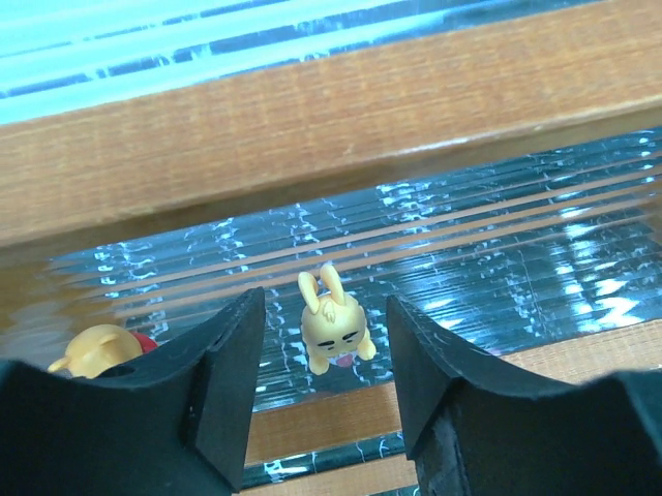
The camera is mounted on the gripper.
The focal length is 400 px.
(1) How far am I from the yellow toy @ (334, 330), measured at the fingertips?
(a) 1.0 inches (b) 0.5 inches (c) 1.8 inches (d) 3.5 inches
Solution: (b) 0.5 inches
